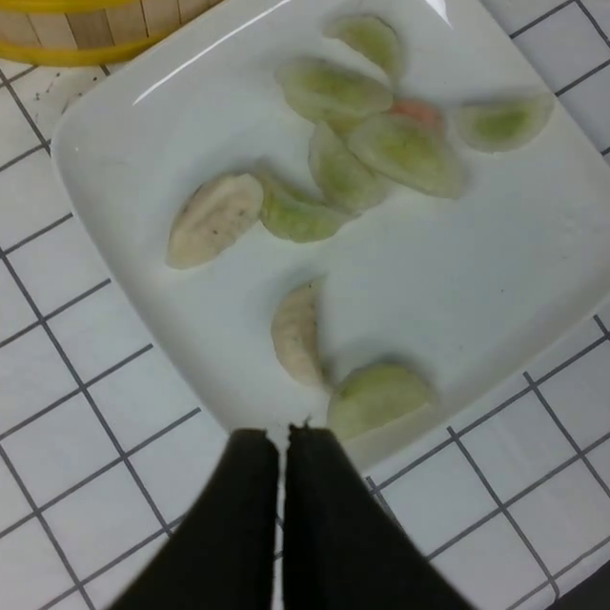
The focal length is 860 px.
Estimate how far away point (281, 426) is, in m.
0.41
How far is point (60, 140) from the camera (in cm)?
41.8
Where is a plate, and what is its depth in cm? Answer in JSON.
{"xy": [466, 277], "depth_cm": 42.7}
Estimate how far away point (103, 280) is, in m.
0.43
